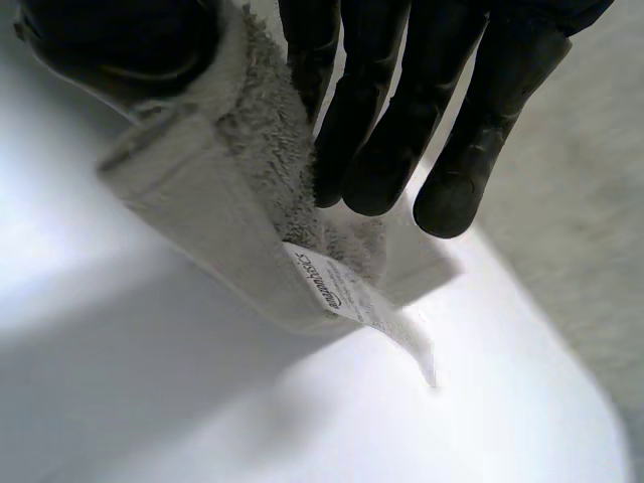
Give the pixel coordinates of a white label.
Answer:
(357, 303)

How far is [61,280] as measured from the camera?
0.527 ft

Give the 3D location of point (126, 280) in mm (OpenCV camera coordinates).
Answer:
(-87, 19, 179)

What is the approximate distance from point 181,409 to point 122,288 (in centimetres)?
5.9

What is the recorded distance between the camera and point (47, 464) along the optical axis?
12.4 cm

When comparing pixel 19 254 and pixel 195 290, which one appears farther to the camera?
pixel 195 290

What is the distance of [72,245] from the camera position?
0.17 metres

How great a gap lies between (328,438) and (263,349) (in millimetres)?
55

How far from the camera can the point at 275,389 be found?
0.20 metres

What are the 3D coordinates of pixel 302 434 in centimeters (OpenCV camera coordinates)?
(-0.8, 9.5, 19.1)

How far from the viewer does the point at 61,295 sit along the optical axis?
0.16 meters

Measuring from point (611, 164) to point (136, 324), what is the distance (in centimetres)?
54.4

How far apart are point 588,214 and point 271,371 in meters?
0.48

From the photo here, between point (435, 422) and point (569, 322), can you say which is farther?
point (569, 322)

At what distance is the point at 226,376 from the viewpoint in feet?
0.60

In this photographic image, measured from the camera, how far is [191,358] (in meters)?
0.18

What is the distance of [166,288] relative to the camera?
0.19m

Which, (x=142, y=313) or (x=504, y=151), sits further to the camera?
(x=504, y=151)
